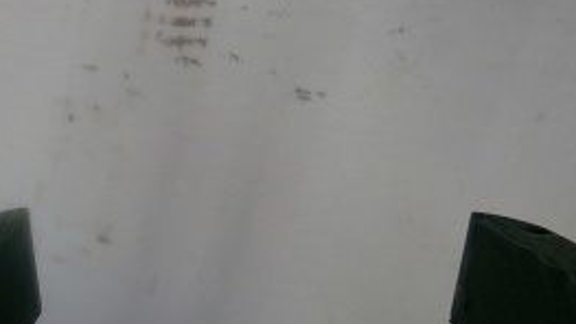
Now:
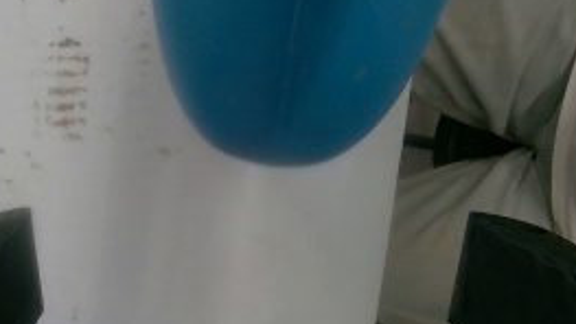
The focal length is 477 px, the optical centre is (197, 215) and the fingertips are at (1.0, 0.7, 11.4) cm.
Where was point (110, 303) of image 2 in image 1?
[199, 279]
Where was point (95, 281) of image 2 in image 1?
[184, 248]
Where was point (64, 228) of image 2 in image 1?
[156, 175]
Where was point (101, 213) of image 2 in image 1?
[208, 162]
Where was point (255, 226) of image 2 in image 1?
[405, 203]
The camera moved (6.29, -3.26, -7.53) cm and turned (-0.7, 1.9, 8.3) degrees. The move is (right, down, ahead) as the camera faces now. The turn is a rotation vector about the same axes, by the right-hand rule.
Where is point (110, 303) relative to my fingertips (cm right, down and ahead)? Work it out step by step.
Match in image 1: (199, 279)
Lens distortion: small
Corrected for the turn = (199, 279) rotated by (0.7, -1.9, -8.3) degrees = (192, 273)
Disparity in x = 192 - 110 = 82 px
Pixels from centre = 192 - 197 = -5 px
Depth = (focal length * move right - pixels from centre * move ahead) / disparity = (477 * 6.29 - (-5) * (-7.53)) / 82 = (3000.33 - 37.65) / 82 = 2962.68 / 82 = 36.1 cm
Right of the camera = (x - centre x) * depth / focal length = (110 - 197) * 36.1 / 477 = -6.6 cm
Down from the camera = (y - centre y) * depth / focal length = (303 - 215) * 36.1 / 477 = 6.7 cm
Offset = (right, down, depth) - fingertips = (-6.6, 6.7, 36.1) - (1.0, 0.7, 11.4) = (-7.6, 6.0, 24.7) cm
Would the fingertips close on that exact spot? no
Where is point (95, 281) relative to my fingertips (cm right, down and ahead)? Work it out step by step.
Match in image 1: (184, 248)
Lens distortion: small
Corrected for the turn = (184, 248) rotated by (0.7, -1.9, -8.3) degrees = (173, 245)
Disparity in x = 173 - 95 = 78 px
Pixels from centre = 173 - 197 = -24 px
Depth = (focal length * move right - pixels from centre * move ahead) / disparity = (477 * 6.29 - (-24) * (-7.53)) / 78 = (3000.33 - 180.72) / 78 = 2819.61 / 78 = 36.1 cm
Right of the camera = (x - centre x) * depth / focal length = (95 - 197) * 36.1 / 477 = -7.7 cm
Down from the camera = (y - centre y) * depth / focal length = (281 - 215) * 36.1 / 477 = 5.0 cm
Offset = (right, down, depth) - fingertips = (-7.7, 5.0, 36.1) - (1.0, 0.7, 11.4) = (-8.7, 4.3, 24.7) cm
Would the fingertips close on that exact spot? no
